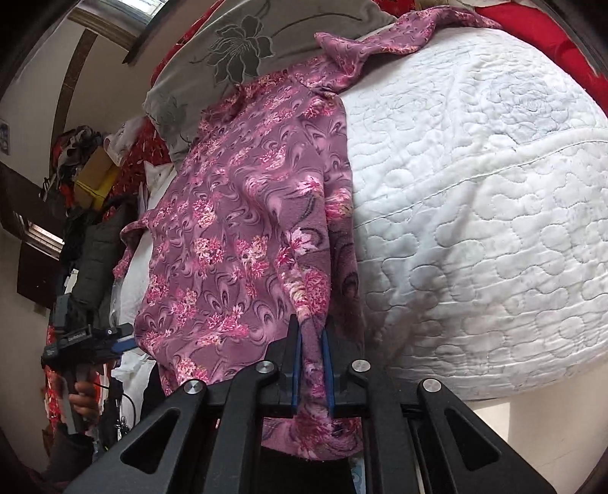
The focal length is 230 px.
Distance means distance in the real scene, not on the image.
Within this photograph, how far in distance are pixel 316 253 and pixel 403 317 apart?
7.0 cm

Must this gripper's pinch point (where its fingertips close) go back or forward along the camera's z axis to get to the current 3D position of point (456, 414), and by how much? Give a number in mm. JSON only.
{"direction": "back", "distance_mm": 78}

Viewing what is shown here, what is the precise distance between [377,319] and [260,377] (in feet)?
0.325

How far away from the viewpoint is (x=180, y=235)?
31.7cm

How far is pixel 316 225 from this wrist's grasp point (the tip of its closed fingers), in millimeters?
61

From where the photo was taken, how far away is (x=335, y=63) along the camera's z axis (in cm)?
25.7

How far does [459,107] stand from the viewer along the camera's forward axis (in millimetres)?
127

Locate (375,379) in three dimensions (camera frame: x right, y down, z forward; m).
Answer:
(0.024, 0.043, 0.072)

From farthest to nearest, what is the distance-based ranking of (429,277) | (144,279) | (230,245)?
(144,279)
(230,245)
(429,277)

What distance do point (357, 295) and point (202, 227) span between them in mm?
224

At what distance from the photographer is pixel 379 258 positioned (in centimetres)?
14.4

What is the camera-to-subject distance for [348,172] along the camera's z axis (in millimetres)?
174

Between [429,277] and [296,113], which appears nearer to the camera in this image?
[429,277]

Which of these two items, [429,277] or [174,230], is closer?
[429,277]

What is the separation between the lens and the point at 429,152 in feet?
0.442

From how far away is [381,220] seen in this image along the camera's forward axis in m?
0.145

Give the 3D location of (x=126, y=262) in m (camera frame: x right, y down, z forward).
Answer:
(-0.512, 0.012, 0.516)

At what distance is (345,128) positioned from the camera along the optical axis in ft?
0.640

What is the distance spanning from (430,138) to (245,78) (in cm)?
43.2

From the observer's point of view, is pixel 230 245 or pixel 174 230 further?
pixel 174 230

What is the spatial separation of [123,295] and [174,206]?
0.313 metres

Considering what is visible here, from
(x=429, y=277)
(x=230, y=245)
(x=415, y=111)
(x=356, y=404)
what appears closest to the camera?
(x=356, y=404)

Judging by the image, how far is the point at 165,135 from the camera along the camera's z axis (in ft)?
1.633

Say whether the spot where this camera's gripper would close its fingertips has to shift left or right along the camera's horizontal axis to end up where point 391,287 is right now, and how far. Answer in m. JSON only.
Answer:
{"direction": "right", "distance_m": 0.052}

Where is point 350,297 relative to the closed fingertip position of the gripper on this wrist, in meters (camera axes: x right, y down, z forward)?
(0.027, -0.012, 0.016)

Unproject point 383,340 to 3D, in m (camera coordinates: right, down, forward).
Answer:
(0.054, 0.058, 0.152)

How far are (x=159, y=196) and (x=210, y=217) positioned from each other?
505mm
